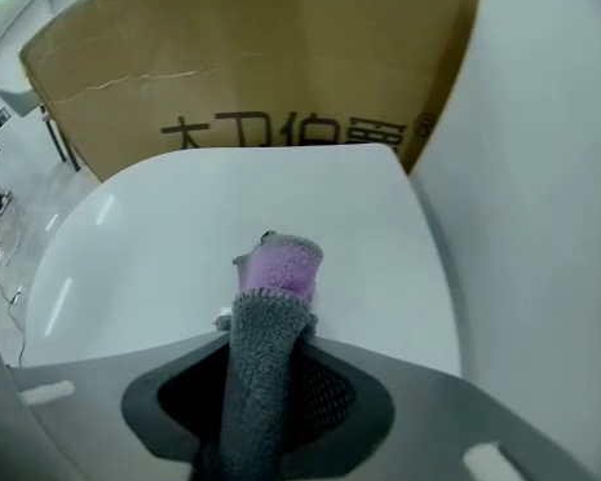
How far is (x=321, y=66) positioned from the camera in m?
0.169

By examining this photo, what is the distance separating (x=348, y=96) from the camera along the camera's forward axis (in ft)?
0.652

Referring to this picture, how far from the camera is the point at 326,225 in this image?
0.652 feet

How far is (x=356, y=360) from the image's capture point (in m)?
0.073

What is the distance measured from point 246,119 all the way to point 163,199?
147 mm

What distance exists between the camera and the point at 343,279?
0.177m

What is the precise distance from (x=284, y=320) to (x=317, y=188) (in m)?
0.159

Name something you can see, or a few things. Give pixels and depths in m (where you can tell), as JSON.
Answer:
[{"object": "tank", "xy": [574, 175]}, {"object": "wiping cloth", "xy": [255, 405], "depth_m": 0.068}]

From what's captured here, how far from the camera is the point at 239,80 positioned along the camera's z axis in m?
0.176

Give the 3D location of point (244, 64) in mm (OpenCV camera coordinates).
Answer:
(-51, -190, 160)

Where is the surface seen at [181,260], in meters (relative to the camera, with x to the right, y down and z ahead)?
(-0.127, 0.022, 0.186)

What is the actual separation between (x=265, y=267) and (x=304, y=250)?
0.073 feet

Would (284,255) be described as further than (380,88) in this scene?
No

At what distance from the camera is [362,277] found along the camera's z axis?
175mm

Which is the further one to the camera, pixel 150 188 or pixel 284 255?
pixel 150 188

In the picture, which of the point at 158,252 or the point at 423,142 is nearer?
the point at 158,252

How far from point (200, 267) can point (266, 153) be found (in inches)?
6.20

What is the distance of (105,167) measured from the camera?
247 mm
